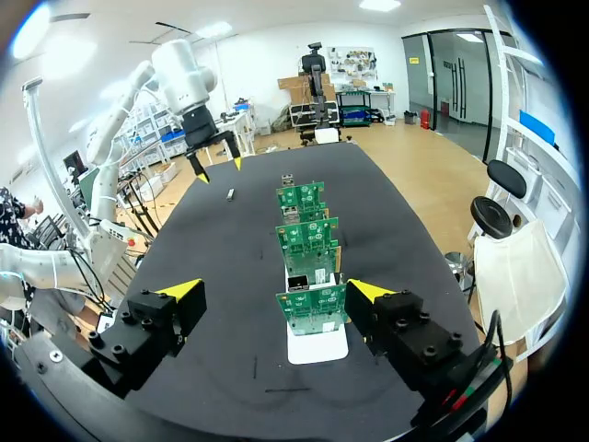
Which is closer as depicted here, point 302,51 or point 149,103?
point 302,51

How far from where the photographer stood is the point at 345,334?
21.5 cm

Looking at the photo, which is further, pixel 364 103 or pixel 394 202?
pixel 364 103

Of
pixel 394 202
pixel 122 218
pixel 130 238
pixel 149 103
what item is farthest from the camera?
pixel 149 103

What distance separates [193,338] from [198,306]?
23.7 cm

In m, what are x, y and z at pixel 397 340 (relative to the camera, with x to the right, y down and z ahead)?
(0.041, 0.045, 0.050)

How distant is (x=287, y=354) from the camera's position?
0.696 ft

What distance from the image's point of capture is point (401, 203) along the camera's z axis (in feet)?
1.322

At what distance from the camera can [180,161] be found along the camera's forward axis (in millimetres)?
3863

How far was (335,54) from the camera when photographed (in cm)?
277.4

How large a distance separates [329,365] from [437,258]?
10.37 inches

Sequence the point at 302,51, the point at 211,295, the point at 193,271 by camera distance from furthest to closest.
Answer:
the point at 302,51 > the point at 193,271 > the point at 211,295

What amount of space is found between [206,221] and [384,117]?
4195mm

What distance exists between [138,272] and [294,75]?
386.1 cm

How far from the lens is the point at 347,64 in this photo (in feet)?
9.537

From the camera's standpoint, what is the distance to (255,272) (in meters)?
0.340

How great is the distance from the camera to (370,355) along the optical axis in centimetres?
18.5

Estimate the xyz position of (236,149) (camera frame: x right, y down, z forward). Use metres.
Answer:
(-0.115, -0.165, 0.465)

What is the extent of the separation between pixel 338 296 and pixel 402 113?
16.487ft

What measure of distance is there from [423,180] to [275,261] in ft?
6.912

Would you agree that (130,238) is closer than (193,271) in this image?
No

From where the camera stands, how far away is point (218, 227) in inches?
18.19

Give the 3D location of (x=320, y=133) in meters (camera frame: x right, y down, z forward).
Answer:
(0.478, -1.005, 2.243)
